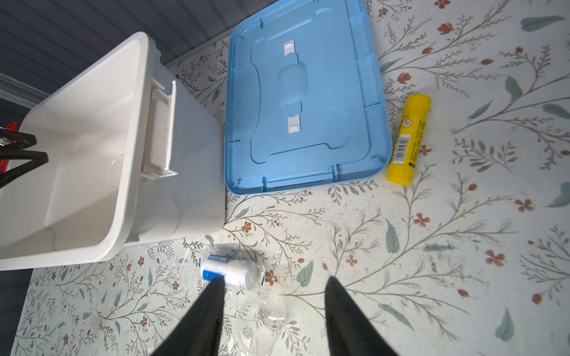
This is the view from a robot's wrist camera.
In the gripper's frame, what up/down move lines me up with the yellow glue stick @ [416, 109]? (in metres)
0.047m up
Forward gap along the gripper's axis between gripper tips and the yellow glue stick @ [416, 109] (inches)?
around 6.6in
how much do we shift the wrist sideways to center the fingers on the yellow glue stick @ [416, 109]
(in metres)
0.163m right
